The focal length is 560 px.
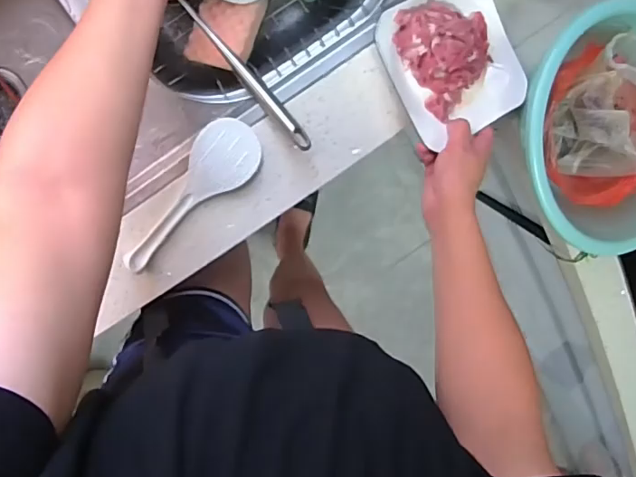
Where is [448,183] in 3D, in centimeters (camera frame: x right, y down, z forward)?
(12.9, -5.2, 53.4)

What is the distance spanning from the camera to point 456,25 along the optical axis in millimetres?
537

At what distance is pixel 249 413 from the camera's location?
0.284 m

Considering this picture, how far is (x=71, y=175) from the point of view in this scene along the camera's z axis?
301 millimetres

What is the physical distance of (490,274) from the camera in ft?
1.645

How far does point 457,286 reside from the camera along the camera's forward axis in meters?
0.500

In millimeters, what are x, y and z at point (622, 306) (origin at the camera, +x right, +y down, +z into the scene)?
(481, 119, 777)

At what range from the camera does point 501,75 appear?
1.937 feet

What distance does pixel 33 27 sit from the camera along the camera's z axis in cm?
65.9

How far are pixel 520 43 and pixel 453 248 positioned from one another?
0.267 meters

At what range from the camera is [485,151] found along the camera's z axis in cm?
55.4

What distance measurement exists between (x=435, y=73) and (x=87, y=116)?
0.371 meters

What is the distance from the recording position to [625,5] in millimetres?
521

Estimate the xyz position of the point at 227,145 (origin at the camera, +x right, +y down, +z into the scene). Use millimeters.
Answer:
(-94, -97, 571)
